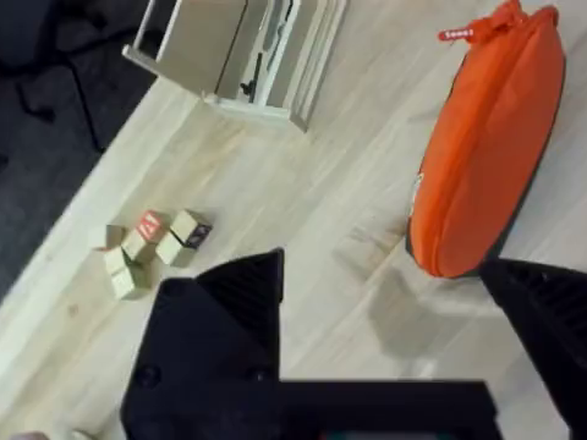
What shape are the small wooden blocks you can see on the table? Small cubes
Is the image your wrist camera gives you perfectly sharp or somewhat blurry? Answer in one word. Blurry
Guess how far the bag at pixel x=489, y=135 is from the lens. about 328 mm
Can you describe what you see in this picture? Your black gripper is over a light wooden table holding an orange zippered pouch, a cluster of small wooden blocks and an open, light-coloured box-like object.
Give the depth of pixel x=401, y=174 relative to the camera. about 443 mm
